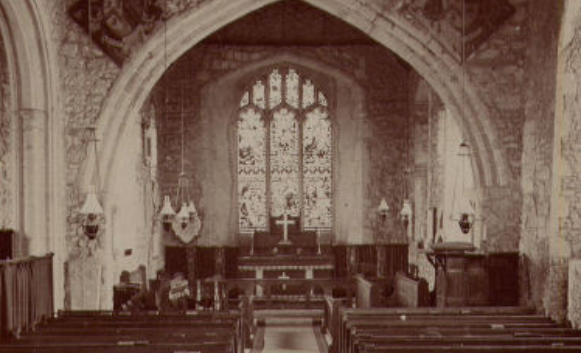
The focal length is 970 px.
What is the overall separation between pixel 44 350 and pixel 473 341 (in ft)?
10.8

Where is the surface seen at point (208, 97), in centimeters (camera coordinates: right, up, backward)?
(-169, 164, -2008)

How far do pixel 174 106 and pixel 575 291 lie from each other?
1108cm

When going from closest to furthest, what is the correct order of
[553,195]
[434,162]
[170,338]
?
[170,338] → [553,195] → [434,162]

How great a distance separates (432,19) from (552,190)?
3042mm

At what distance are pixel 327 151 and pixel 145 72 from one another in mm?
8146

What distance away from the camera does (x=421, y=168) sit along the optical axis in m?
19.2

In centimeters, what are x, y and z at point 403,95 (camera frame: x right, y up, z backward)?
(232, 166, -2006)

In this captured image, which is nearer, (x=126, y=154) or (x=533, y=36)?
(x=533, y=36)

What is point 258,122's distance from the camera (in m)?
20.6

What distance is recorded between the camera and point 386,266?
64.7ft

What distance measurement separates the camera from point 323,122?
815 inches

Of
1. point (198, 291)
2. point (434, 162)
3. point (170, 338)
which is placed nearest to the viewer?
point (170, 338)

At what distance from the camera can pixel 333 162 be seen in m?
20.6

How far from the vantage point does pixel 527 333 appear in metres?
8.04

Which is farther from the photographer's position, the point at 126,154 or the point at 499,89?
the point at 126,154

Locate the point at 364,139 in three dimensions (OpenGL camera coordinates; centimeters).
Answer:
(153, 77, -2022)

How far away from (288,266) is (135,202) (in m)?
3.07

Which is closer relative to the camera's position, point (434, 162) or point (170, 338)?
point (170, 338)

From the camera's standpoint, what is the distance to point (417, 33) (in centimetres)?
1311

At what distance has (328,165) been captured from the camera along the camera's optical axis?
2070cm

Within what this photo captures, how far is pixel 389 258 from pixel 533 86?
7890 mm

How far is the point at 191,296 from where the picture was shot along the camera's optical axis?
1648 cm
